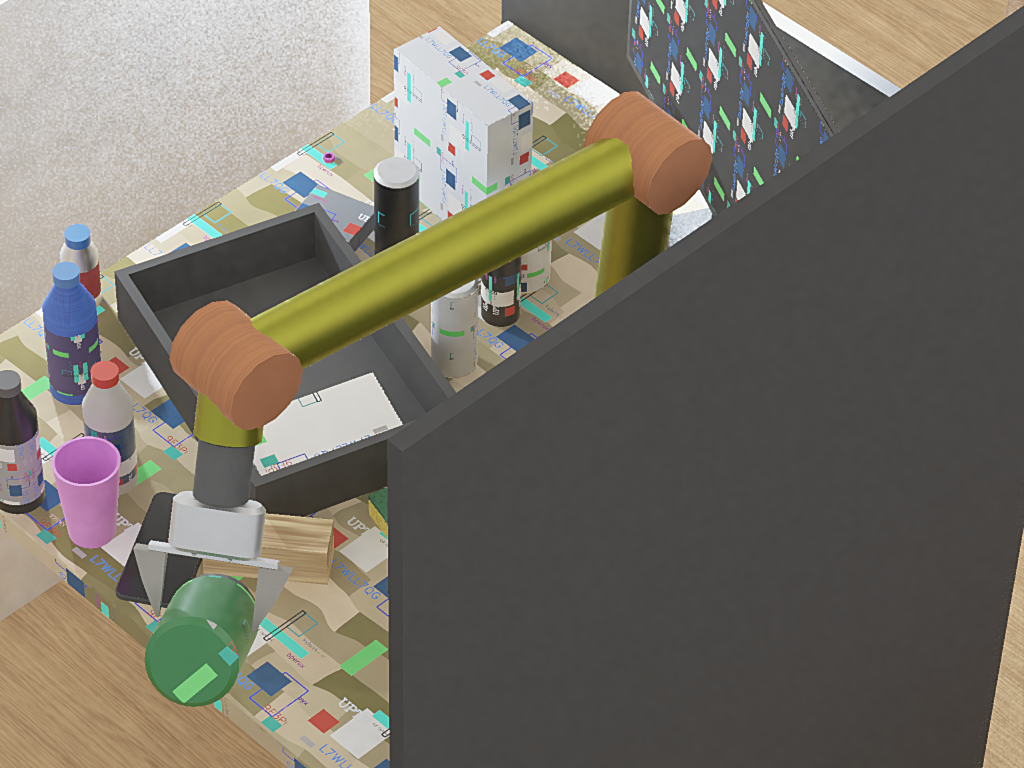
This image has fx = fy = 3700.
When the box at <458, 123> and point <199, 450> are compared by distance to the camera, the closer is point <199, 450>.
The distance of the cup at <88, 489> from the can at <395, 202> is about 2 feet.
Measured from the camera, the can at <395, 202> is 14 feet away.
The estimated depth of the cup at <88, 489> from the camera is 13 feet.
The distance between the lens and the bottle at <70, 335> is 13 feet.
In this image, the depth of point <282, 522> is roughly 13 feet.
